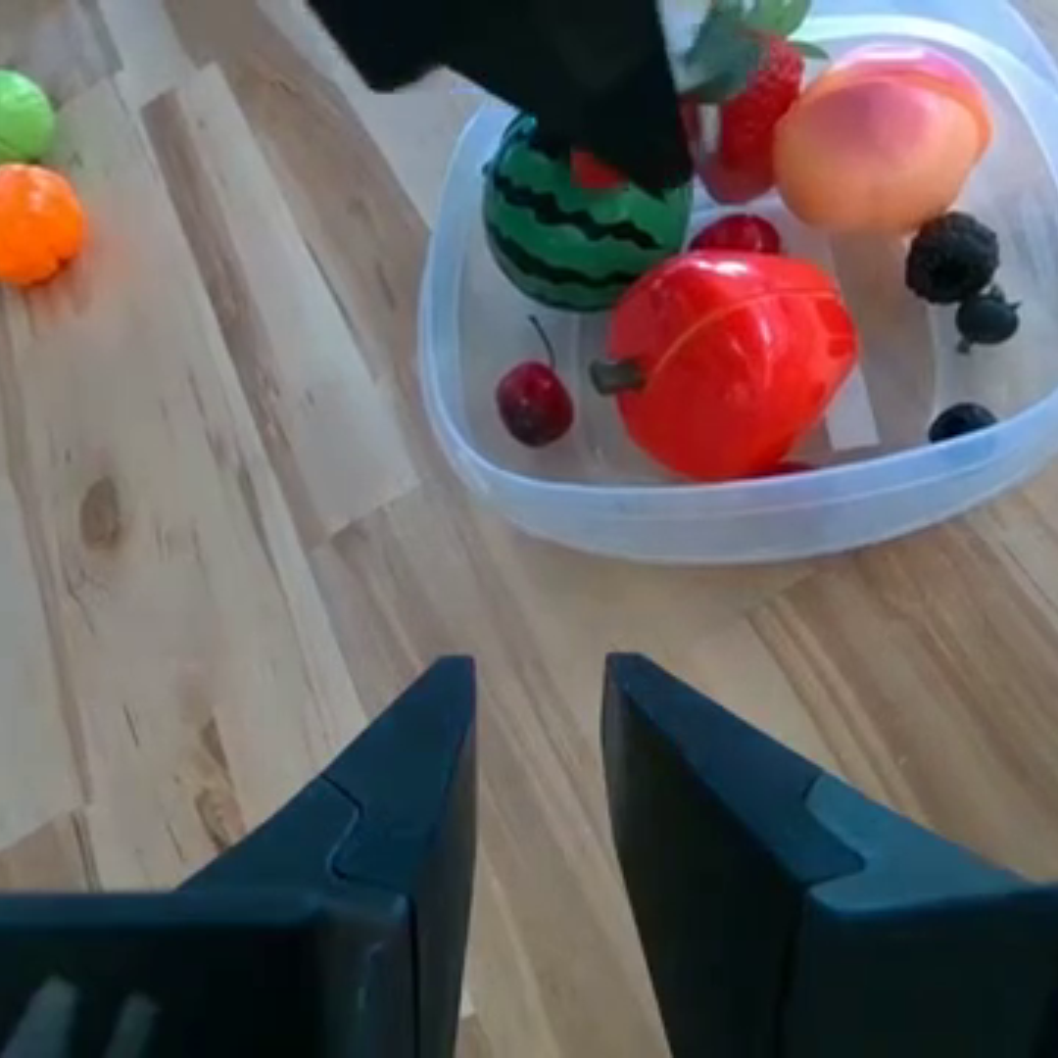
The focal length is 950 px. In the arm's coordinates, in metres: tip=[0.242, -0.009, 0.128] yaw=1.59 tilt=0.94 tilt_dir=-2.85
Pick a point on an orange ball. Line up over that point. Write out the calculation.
Orange ball: pixel (19, 207)
Where the gripper would land: (707, 900)
Offset right in the picture ≈ -0.251 m
Offset up in the picture ≈ 0.294 m
Picture right, in the arm's axes = (cos(yaw), sin(yaw)) = (cos(1.59), sin(1.59)) = (-0.019, 1.000)
Picture up, in the arm's axes = (-sin(yaw), cos(yaw)) = (-1.000, -0.019)
Move = offset right * picture right + offset up * picture up = -0.251 * (-0.019, 1.000) + 0.294 * (-1.000, -0.019) = (-0.289, -0.257) m
Goal = tip + move = (0.242, -0.009) + (-0.289, -0.257) = (-0.047, -0.266) m
Length of the move = sqrt((-0.289)^2 + (-0.257)^2) = 0.387 m
Lined up before moving (within 0.02 m)? 0.387 >= 0.02, so no
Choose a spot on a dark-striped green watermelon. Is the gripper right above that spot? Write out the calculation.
Dark-striped green watermelon: pixel (574, 239)
Where the gripper would land: (707, 900)
Offset right in the picture ≈ -0.009 m
Offset up in the picture ≈ 0.175 m
Picture right, in the arm's axes = (cos(yaw), sin(yaw)) = (cos(1.59), sin(1.59)) = (-0.019, 1.000)
Picture up, in the arm's axes = (-sin(yaw), cos(yaw)) = (-1.000, -0.019)
Move = offset right * picture right + offset up * picture up = -0.009 * (-0.019, 1.000) + 0.175 * (-1.000, -0.019) = (-0.175, -0.012) m
Goal = tip + move = (0.242, -0.009) + (-0.175, -0.012) = (0.067, -0.021) m
Length of the move = sqrt((-0.175)^2 + (-0.012)^2) = 0.175 m
Lined up (within 0.02 m)? 0.175 >= 0.02, so no
